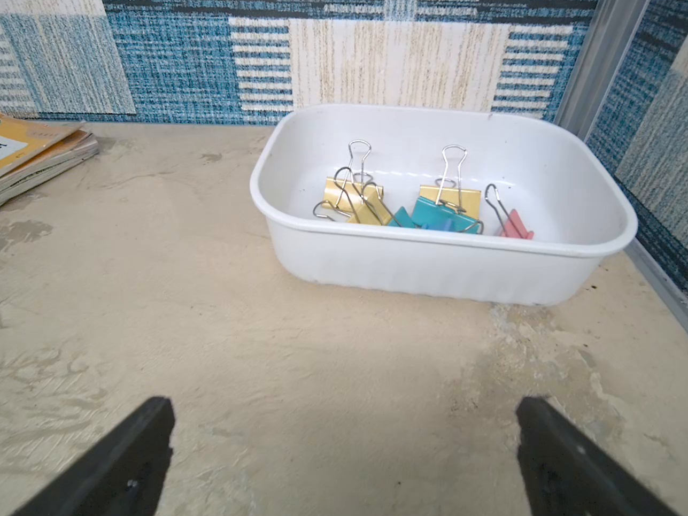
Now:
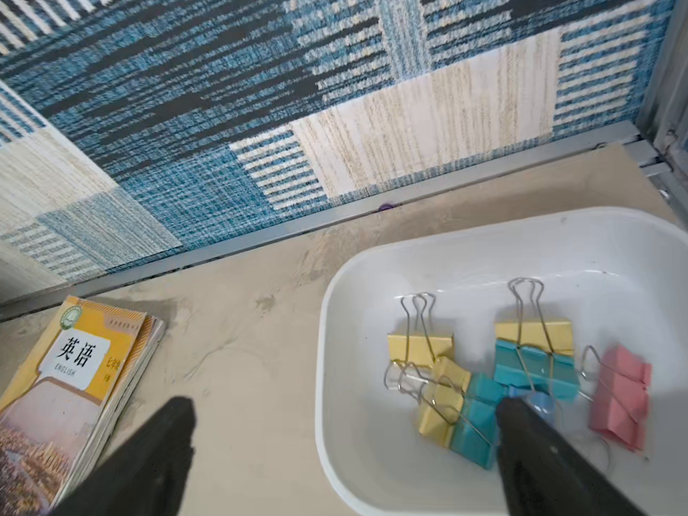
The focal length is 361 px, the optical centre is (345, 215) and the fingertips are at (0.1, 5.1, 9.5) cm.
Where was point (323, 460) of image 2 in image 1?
[253, 191]
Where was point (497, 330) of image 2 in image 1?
[420, 192]
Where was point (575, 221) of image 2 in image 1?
[499, 120]
